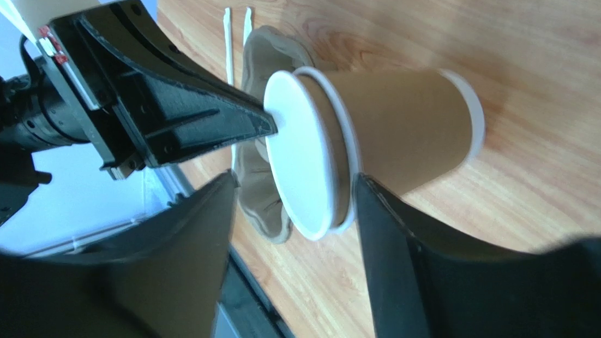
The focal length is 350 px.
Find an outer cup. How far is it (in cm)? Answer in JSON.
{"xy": [406, 113], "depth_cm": 17.4}
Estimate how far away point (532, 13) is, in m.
0.192
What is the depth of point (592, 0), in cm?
17.2
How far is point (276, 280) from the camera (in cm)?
47.5
